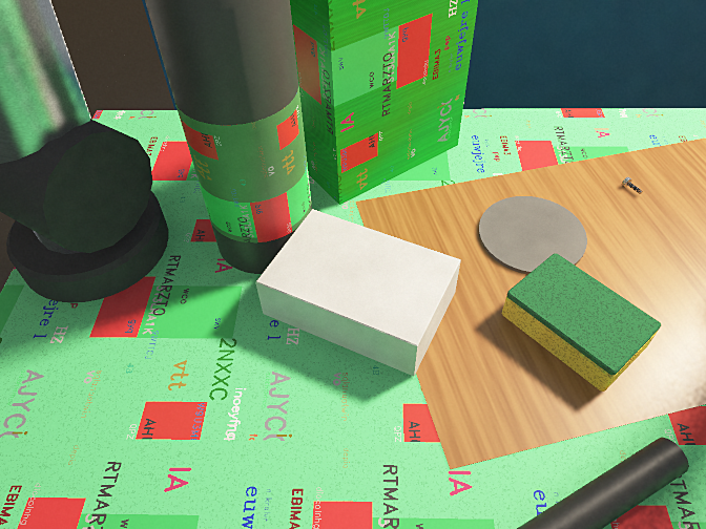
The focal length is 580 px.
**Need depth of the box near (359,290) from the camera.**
About 437 mm

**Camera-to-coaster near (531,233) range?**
About 523 mm

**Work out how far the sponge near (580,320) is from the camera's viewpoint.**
About 429 mm

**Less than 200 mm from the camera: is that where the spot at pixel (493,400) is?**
No

